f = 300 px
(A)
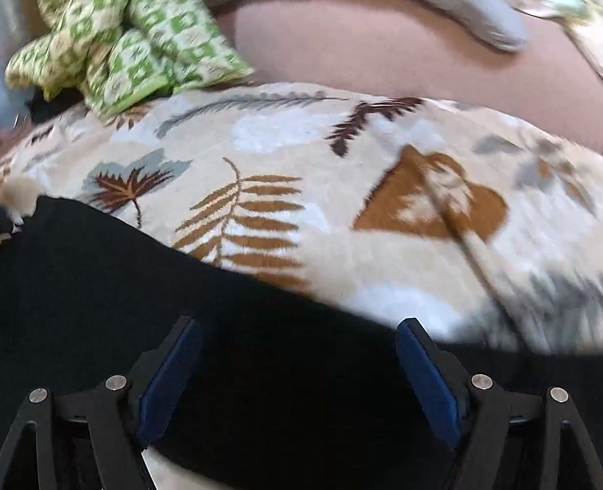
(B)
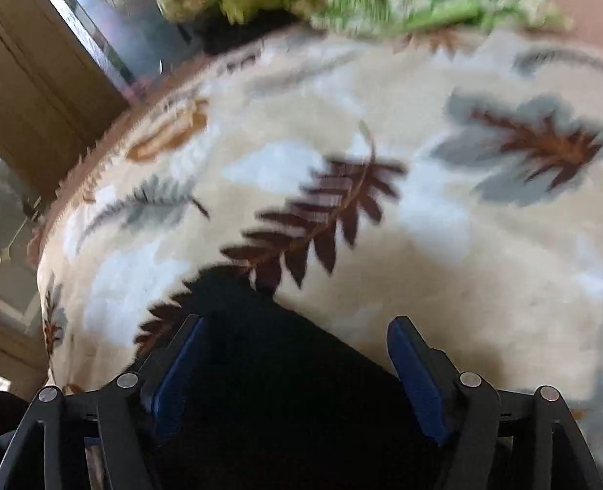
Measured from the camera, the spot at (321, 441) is ten centimetres away.
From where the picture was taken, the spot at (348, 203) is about eighteen centimetres away.
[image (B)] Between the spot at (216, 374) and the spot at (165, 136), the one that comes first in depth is the spot at (216, 374).
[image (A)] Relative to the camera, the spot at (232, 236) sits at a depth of twenty-two centimetres.
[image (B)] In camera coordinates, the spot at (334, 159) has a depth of twenty centimetres.
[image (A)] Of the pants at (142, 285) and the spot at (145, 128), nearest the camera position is the pants at (142, 285).
